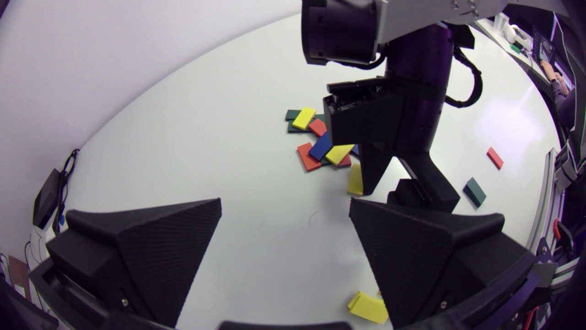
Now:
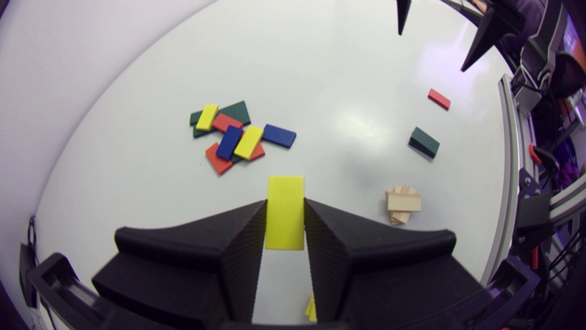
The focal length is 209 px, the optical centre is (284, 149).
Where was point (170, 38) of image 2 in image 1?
[268, 31]
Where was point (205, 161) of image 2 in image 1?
[295, 155]
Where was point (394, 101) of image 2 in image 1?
[460, 150]
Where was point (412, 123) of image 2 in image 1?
[468, 173]
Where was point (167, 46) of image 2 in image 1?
[264, 39]
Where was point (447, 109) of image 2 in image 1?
[499, 168]
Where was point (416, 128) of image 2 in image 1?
[472, 178]
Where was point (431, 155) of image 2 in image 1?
[477, 204]
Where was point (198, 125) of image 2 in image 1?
[295, 123]
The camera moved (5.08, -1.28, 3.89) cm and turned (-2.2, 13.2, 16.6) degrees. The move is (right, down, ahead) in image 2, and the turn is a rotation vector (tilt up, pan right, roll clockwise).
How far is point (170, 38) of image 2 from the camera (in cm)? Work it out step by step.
Match in image 1: (268, 31)
Lens distortion: too large to triangulate
Depth ≈ 46.9 cm
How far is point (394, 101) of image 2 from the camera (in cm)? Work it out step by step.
Match in image 1: (460, 150)
Lens distortion: too large to triangulate
Depth ≈ 27.0 cm
